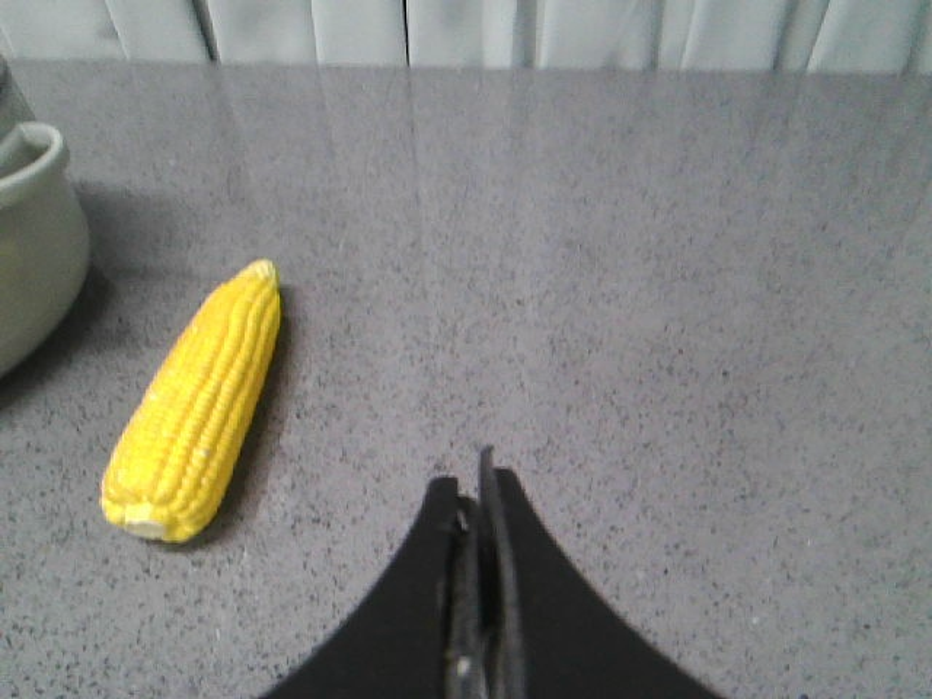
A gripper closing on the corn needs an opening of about 4.8 centimeters.
